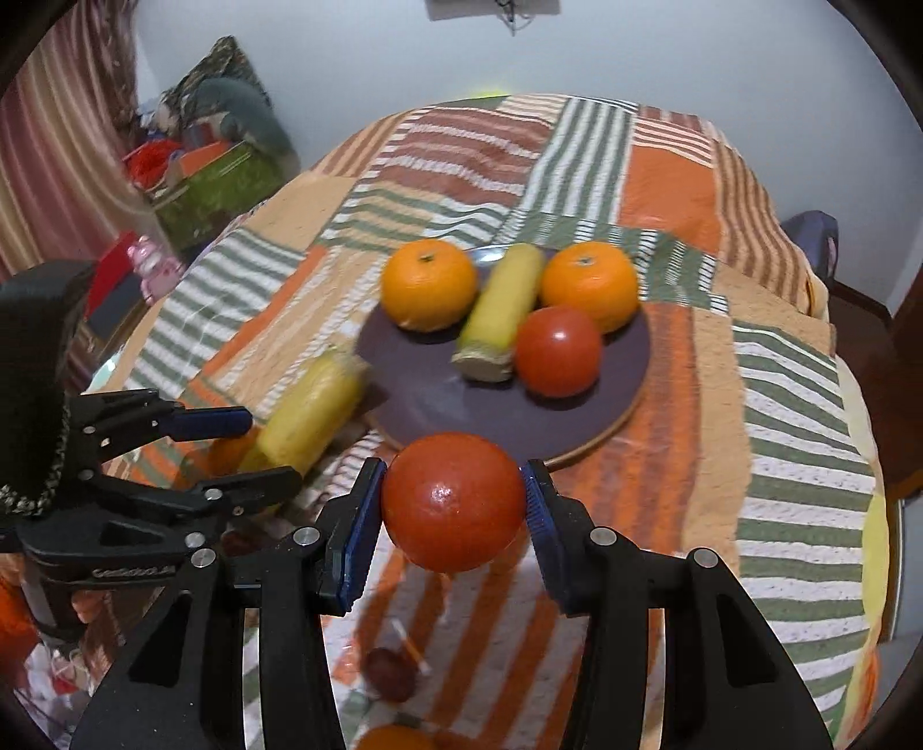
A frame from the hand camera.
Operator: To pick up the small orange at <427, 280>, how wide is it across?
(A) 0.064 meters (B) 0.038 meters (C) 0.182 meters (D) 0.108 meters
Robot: A
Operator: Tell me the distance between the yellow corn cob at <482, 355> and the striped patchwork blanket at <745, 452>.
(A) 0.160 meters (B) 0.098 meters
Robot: A
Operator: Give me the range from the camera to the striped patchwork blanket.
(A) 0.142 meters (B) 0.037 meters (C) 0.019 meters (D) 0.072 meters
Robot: A
